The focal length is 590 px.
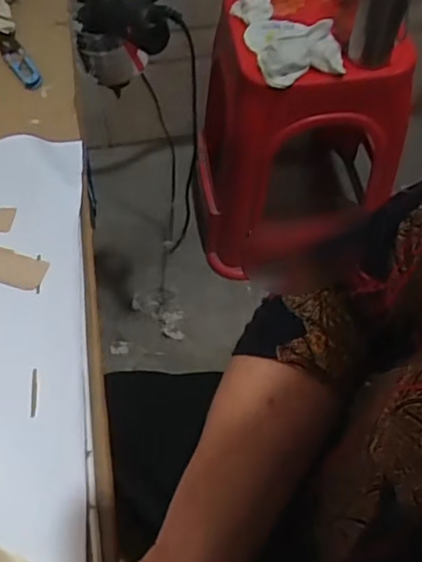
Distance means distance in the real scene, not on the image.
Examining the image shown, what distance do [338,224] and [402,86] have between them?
0.312 m

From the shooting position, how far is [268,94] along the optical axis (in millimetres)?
997

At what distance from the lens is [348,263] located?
1363mm

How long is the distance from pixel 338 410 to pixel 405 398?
7.7cm

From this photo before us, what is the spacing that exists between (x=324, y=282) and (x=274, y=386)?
1.061 metres

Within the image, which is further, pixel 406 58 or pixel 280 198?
pixel 280 198

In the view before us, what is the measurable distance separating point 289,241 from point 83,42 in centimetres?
70.8

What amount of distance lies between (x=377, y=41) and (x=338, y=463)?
845 millimetres

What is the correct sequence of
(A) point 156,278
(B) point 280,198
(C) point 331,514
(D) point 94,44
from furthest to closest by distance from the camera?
(B) point 280,198 → (A) point 156,278 → (D) point 94,44 → (C) point 331,514

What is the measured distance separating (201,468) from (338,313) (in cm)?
13.1

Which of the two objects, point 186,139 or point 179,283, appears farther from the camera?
point 186,139

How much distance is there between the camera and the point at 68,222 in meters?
0.532

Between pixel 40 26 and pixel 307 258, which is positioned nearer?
pixel 40 26

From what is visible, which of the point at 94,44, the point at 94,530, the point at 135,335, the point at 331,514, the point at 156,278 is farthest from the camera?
the point at 156,278

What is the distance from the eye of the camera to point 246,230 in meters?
1.270

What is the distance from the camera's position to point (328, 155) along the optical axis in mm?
1610

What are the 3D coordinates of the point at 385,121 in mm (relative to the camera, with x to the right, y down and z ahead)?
(322, -295, 1109)

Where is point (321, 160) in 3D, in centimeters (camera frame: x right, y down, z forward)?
(30.0, -32.8, 162.0)

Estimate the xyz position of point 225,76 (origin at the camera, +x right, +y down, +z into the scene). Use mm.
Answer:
(28, -390, 1135)

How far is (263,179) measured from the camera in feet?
3.808

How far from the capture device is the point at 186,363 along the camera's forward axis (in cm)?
126.5

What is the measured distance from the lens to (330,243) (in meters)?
1.335

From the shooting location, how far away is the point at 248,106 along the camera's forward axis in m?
1.034
